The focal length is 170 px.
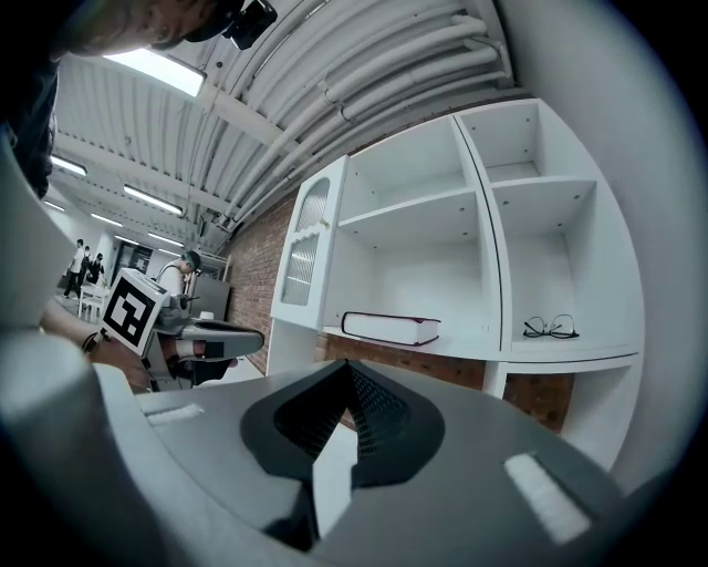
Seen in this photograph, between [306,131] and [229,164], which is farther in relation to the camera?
[229,164]

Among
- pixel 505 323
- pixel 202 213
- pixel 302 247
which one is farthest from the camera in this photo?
pixel 202 213

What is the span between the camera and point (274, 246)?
59.82 inches

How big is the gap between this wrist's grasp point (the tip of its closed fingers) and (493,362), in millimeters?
275

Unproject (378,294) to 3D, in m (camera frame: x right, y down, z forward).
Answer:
(0.100, 0.052, 0.631)

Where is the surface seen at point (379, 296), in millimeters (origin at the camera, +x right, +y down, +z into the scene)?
(103, 60, 627)

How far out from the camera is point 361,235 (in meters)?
0.546

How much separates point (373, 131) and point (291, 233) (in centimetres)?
99.9

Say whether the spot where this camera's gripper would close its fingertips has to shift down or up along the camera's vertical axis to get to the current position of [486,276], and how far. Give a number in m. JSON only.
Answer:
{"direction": "up", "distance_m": 0.062}

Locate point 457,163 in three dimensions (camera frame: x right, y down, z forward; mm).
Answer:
(388, -433, 485)

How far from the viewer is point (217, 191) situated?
2157 mm

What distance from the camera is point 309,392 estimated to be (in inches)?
2.65

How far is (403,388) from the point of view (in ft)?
0.212

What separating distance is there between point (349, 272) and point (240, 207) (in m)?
2.443

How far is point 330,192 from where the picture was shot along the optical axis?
1.815 feet

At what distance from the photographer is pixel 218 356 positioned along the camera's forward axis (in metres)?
0.145

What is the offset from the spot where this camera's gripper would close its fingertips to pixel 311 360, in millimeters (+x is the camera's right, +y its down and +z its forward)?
(-188, 326, 629)

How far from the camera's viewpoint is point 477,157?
27.6 cm

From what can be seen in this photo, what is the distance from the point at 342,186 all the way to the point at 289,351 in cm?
67.8

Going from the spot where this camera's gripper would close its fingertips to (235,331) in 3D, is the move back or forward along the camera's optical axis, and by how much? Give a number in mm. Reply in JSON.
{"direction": "forward", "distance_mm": 78}

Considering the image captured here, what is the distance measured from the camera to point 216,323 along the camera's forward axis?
0.194 meters

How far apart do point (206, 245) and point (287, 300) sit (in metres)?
4.885

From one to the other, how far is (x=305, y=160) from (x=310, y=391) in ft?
5.461

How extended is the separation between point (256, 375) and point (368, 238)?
50.61 inches

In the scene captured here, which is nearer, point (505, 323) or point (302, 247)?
point (505, 323)

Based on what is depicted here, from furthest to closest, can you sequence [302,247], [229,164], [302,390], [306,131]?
[229,164] > [306,131] > [302,247] > [302,390]

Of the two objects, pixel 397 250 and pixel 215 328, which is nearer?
pixel 215 328
